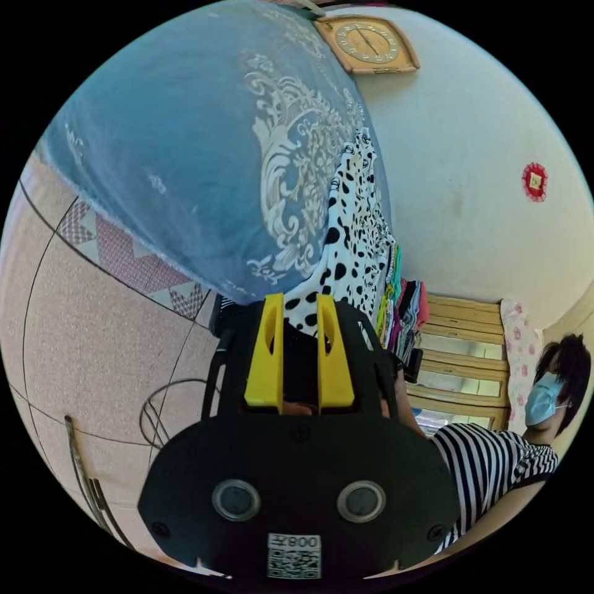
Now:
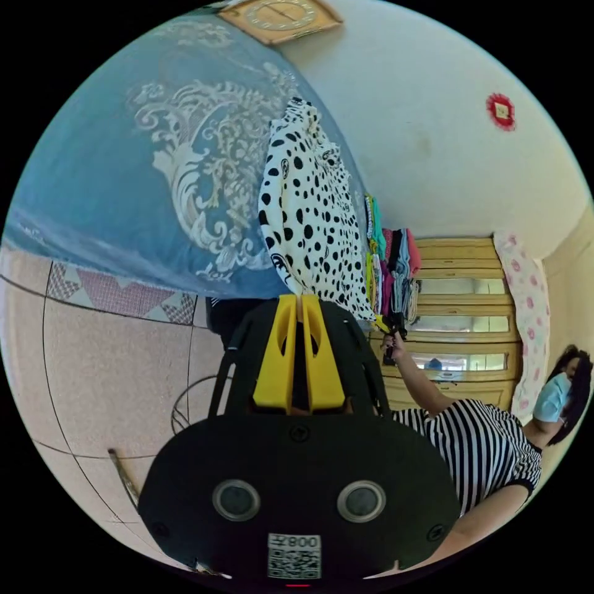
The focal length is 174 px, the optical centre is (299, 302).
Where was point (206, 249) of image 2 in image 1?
[273, 239]
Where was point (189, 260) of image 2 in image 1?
[250, 244]
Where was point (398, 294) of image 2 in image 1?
[401, 343]
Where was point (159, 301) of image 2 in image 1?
[169, 284]
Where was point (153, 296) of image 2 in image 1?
[164, 277]
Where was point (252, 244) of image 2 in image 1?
[313, 252]
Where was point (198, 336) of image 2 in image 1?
[196, 334]
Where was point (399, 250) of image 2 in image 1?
[410, 301]
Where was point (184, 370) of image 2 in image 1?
[171, 365]
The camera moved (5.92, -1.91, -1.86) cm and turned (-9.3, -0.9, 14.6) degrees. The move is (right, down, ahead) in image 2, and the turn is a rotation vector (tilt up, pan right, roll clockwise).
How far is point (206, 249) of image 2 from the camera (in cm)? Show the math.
Same point in image 1: (273, 239)
Lens distortion: too large to triangulate
Depth by eye ≈ 16.2 cm
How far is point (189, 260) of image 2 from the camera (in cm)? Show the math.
Same point in image 1: (250, 244)
Lens distortion: too large to triangulate
Depth by eye ≈ 15.8 cm
